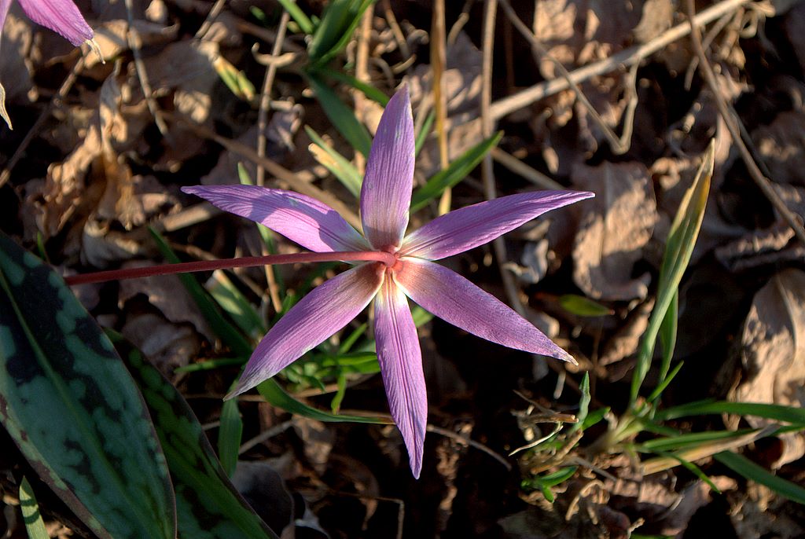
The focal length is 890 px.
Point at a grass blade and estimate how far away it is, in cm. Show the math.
Position in the image: (675, 264)
Edge pixels: (630, 406), (711, 141)
Size in pixels = sqrt((711 - 630)^2 + (406 - 141)^2) = 277 px
Real size ≈ 4.8 cm
Distance from the camera = focal length * real size / size in pixels = 890 * 4.8 / 277 = 15.4 cm
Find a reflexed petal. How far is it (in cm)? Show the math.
Position in the image: (402, 369)
Edge pixels: (386, 279), (417, 477)
Size in pixels = sqrt((417 - 386)^2 + (477 - 279)^2) = 200 px
Real size ≈ 2.8 cm
Distance from the camera = focal length * real size / size in pixels = 890 * 2.8 / 200 = 12.5 cm
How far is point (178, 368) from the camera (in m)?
0.171
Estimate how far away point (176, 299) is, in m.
0.174
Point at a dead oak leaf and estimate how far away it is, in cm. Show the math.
Position in the image: (614, 230)
Edge pixels: (608, 299), (619, 164)
Size in pixels = sqrt((619 - 608)^2 + (299 - 164)^2) = 135 px
Real size ≈ 2.7 cm
Distance from the camera = focal length * real size / size in pixels = 890 * 2.7 / 135 = 17.8 cm
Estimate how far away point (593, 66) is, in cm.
19.0
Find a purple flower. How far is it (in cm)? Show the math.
Position in the image: (389, 275)
Edge pixels: (186, 192), (572, 359)
Size in pixels = sqrt((572 - 186)^2 + (359 - 192)^2) = 421 px
Real size ≈ 6.0 cm
Distance from the camera = focal length * real size / size in pixels = 890 * 6.0 / 421 = 12.7 cm
